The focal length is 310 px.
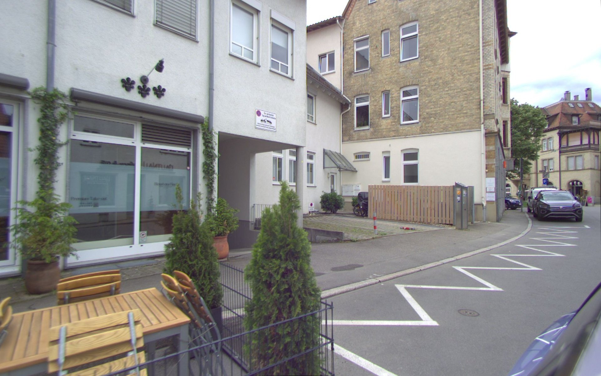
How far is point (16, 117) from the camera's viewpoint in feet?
16.7

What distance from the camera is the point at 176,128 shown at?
23.1 feet

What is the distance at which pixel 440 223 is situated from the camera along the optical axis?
1244 centimetres

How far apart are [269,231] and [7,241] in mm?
7211

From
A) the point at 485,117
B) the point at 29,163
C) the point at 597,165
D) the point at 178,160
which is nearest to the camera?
the point at 29,163

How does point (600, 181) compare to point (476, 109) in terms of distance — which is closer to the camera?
point (476, 109)

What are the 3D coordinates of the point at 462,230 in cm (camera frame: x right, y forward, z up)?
(592, 1108, -157)

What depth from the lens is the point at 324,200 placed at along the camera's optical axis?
1569 cm

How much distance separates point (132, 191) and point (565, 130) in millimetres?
59952

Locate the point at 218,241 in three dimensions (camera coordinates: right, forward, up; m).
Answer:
(-3.20, 12.83, -2.25)

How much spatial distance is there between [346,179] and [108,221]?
13.7 metres

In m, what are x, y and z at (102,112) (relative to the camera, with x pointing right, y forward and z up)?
(-3.64, 5.83, 1.30)

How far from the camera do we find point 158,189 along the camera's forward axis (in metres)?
6.82

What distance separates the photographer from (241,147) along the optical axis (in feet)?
38.8

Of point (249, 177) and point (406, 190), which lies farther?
point (406, 190)

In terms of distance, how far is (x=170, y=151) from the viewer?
7423mm

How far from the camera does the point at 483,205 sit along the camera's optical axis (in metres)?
14.7

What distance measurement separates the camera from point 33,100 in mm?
5085

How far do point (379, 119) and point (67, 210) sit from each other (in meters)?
15.7

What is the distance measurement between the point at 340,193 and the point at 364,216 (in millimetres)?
4289

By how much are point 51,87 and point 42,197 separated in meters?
1.80

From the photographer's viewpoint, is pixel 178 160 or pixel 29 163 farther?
pixel 178 160

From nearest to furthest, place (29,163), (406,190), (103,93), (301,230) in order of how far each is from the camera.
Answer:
(29,163) < (103,93) < (301,230) < (406,190)
